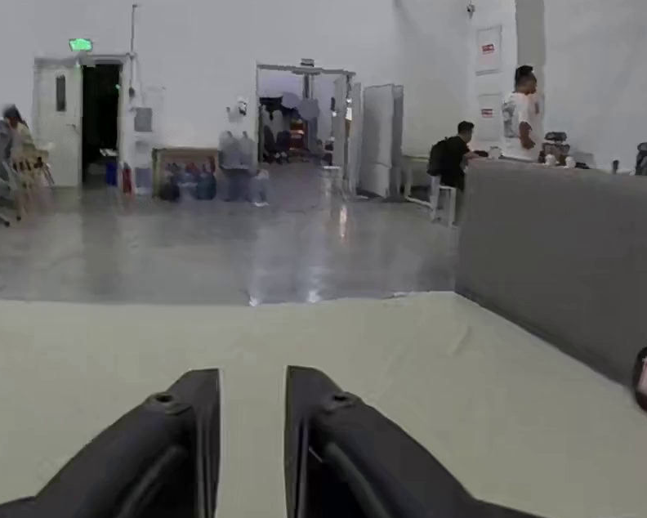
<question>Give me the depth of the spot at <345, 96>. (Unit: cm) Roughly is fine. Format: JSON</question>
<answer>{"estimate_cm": 752}</answer>
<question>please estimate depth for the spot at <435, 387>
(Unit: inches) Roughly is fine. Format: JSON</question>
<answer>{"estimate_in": 43}</answer>
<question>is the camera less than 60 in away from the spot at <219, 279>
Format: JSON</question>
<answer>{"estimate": false}</answer>
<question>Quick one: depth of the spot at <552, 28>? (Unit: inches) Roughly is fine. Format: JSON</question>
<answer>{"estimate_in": 269}</answer>
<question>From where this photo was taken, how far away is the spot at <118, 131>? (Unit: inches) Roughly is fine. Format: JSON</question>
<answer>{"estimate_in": 254}</answer>
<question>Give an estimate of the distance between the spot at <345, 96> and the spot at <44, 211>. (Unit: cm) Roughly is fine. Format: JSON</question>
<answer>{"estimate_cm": 511}</answer>
